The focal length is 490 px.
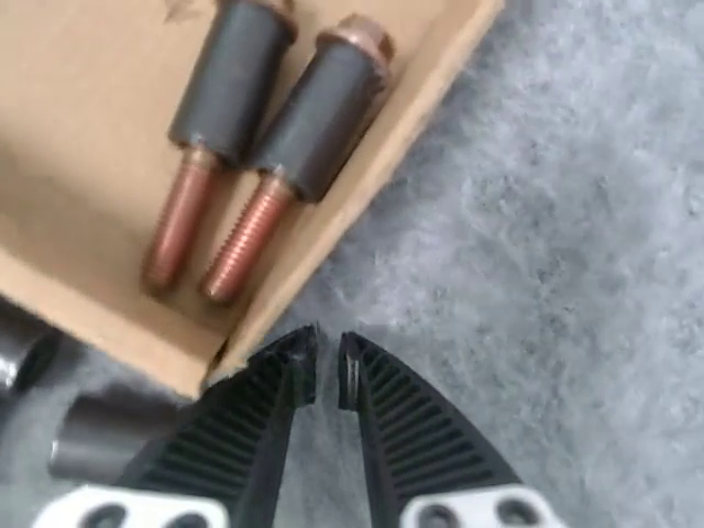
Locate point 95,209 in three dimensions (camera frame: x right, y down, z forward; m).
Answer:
(-0.062, -0.013, 0.115)

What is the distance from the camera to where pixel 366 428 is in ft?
0.322

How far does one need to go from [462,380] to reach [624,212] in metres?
0.071

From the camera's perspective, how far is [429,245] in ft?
0.437

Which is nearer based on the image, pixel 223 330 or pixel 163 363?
pixel 163 363

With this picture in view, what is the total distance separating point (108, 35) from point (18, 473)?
0.335 feet

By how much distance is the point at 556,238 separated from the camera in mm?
142

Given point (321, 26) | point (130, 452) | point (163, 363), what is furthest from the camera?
point (321, 26)

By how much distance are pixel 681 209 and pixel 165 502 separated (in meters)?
0.158

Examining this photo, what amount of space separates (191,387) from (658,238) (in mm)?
138

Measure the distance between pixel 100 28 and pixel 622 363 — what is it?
163mm

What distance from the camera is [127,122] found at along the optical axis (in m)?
0.119

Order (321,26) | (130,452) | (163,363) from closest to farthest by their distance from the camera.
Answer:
(163,363) < (130,452) < (321,26)

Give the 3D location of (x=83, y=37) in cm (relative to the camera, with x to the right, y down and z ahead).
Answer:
(-6.7, -5.4, 11.9)

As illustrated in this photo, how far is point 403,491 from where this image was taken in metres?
0.080

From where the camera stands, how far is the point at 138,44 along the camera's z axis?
122 millimetres

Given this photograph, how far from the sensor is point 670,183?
153 mm

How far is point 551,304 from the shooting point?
13.9cm

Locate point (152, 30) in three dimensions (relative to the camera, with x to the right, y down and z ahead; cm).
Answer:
(-5.2, -5.8, 12.3)

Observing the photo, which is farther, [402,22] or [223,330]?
[402,22]

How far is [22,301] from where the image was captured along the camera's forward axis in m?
0.074

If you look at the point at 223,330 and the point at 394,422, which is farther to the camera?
the point at 223,330

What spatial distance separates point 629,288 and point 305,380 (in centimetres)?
9.9
